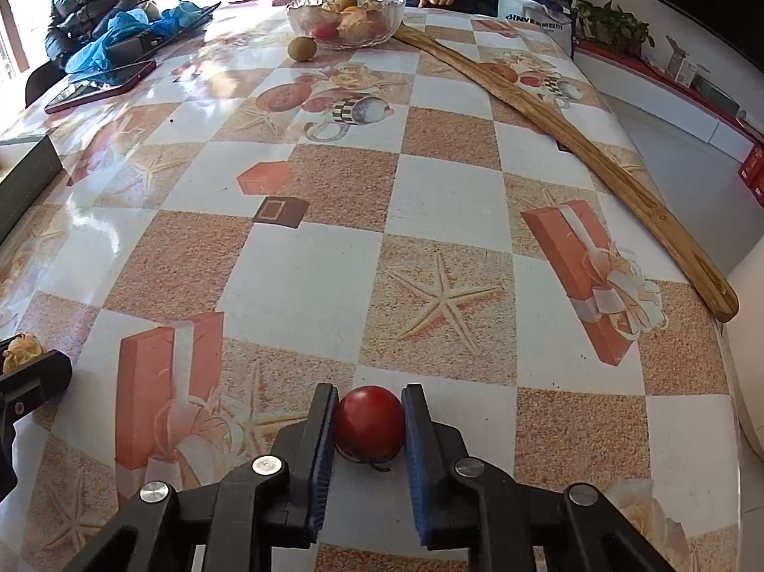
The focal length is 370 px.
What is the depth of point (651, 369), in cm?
13.1
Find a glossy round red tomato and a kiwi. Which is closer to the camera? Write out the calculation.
Glossy round red tomato: pixel (371, 422), depth ≈ 10.5 cm
Kiwi: pixel (300, 49), depth ≈ 28.1 cm
Comparison: 10.5 < 28.1
Answer: glossy round red tomato
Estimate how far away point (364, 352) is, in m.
0.139
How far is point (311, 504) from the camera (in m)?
0.071
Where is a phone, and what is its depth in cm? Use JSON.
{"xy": [86, 87], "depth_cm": 30.8}
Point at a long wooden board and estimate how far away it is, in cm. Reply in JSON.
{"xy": [649, 210], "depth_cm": 17.3}
